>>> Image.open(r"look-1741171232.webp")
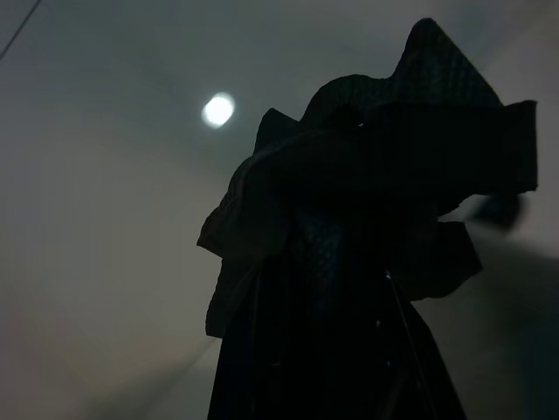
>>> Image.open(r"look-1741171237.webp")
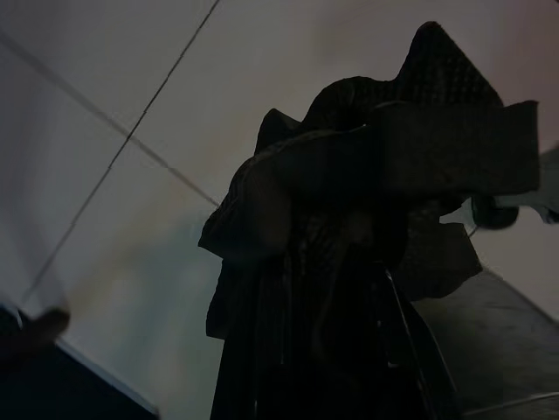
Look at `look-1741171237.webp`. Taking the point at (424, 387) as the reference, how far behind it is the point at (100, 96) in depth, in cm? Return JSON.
{"result_cm": 55.0}
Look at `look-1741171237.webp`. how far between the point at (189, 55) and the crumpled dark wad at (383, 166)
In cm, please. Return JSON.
{"result_cm": 59.5}
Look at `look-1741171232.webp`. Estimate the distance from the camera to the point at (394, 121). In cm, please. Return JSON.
{"result_cm": 7.4}
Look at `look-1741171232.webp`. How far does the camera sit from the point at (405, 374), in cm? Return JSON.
{"result_cm": 7.1}
